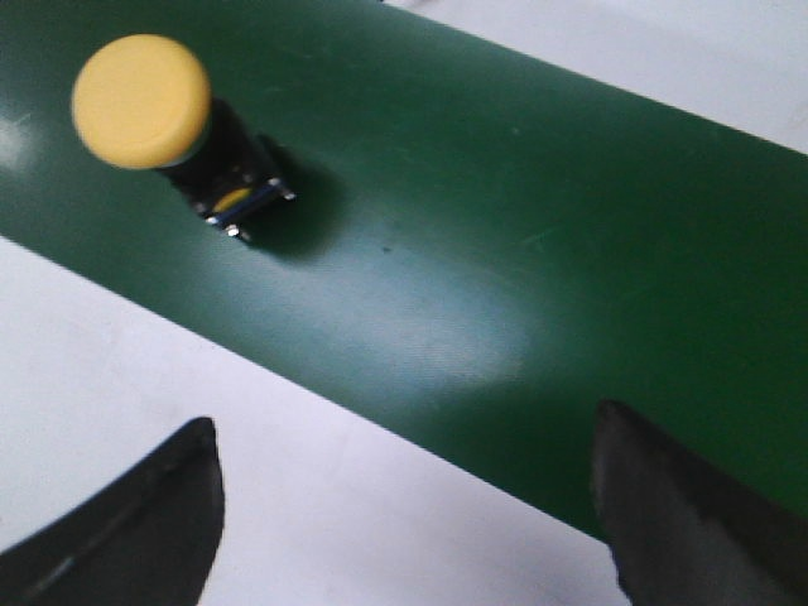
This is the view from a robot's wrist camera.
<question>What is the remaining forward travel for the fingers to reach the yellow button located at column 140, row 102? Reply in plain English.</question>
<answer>It's 6.8cm.</answer>
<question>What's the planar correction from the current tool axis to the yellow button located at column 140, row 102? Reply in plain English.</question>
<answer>It's 7.0cm to the left and 5.9cm up in the gripper's frame.</answer>
